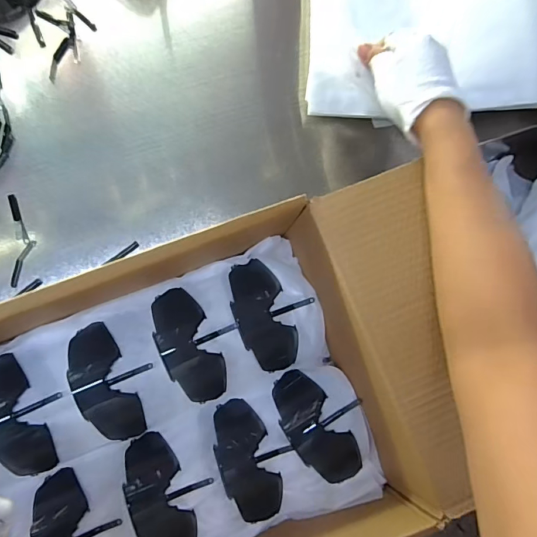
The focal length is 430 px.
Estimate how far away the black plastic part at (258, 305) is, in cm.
50.1
